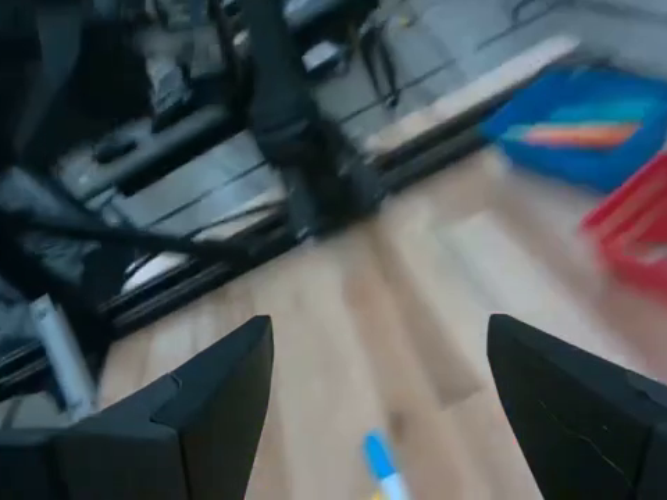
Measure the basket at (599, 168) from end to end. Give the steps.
Physical size ≈ 15.7 cm
Opposite edges: (512, 99), (662, 145)
Size in pixels = sqrt((662 - 512)^2 + (145 - 99)^2) = 157 px
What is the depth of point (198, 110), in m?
0.978
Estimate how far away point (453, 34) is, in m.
3.065
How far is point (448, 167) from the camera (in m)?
0.562
